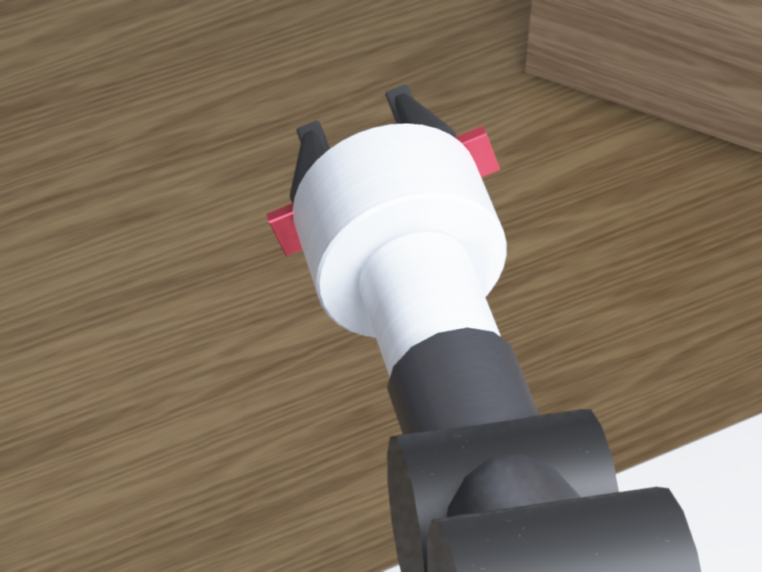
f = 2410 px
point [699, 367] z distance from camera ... 2.49 m.
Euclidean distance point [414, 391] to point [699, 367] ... 1.63 m.
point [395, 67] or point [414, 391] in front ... Point [414, 391].
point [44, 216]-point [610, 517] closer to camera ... Point [610, 517].
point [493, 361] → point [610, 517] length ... 0.18 m.
